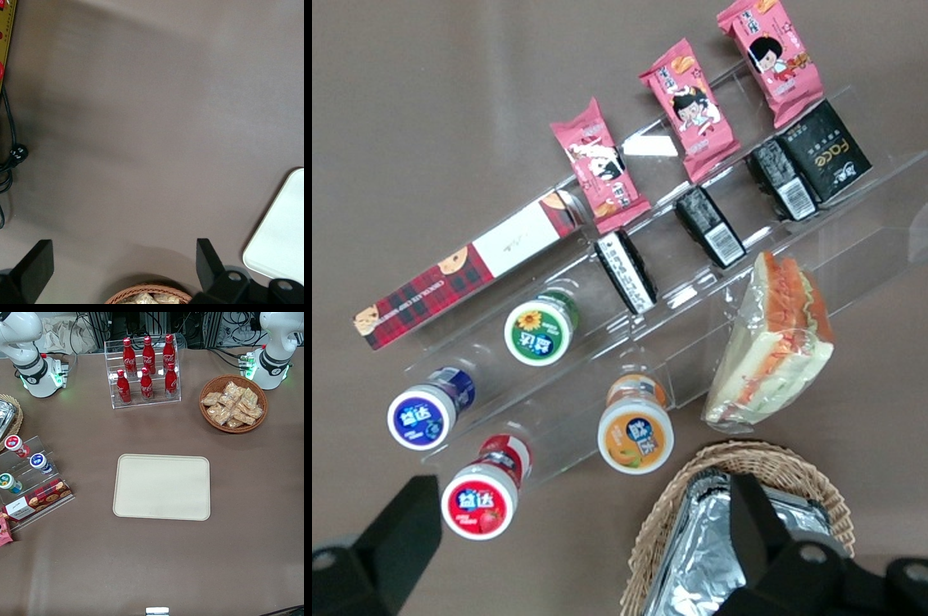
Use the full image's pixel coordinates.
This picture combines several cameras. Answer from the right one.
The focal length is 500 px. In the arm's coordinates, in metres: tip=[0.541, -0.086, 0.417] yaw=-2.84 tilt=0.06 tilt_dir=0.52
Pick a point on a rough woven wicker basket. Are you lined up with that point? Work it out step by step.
Rough woven wicker basket: at (718, 476)
Spot straight below the gripper: (632, 314)
Gap right in the image ≈ 0.086 m
Gap up in the image ≈ -0.181 m
Image right, in the arm's axes = (cos(yaw), sin(yaw)) = (cos(-2.84), sin(-2.84)) = (-0.955, -0.297)
Image up, in the arm's axes = (-sin(yaw), cos(yaw)) = (0.297, -0.955)
Move = gap right * image right + gap up * image up = 0.086 * (-0.955, -0.297) + (-0.181) * (0.297, -0.955) = (-0.136, 0.147) m
Goal = tip + move = (0.541, -0.086) + (-0.136, 0.147) = (0.405, 0.061) m
Distance to move = sqrt((-0.136)^2 + 0.147^2) = 0.200 m
Lined up (within 0.02 m)? 0.200 >= 0.02, so no
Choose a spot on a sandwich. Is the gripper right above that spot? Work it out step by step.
Sandwich: at (769, 344)
Spot straight below the gripper: (632, 314)
Gap right in the image ≈ 0.096 m
Gap up in the image ≈ 0.003 m
Image right, in the arm's axes = (cos(yaw), sin(yaw)) = (cos(-2.84), sin(-2.84)) = (-0.955, -0.297)
Image up, in the arm's axes = (-sin(yaw), cos(yaw)) = (0.297, -0.955)
Move = gap right * image right + gap up * image up = 0.096 * (-0.955, -0.297) + 0.003 * (0.297, -0.955) = (-0.091, -0.031) m
Goal = tip + move = (0.541, -0.086) + (-0.091, -0.031) = (0.450, -0.117) m
Distance to move = sqrt((-0.091)^2 + (-0.031)^2) = 0.096 m
Lined up (within 0.02 m)? 0.096 >= 0.02, so no
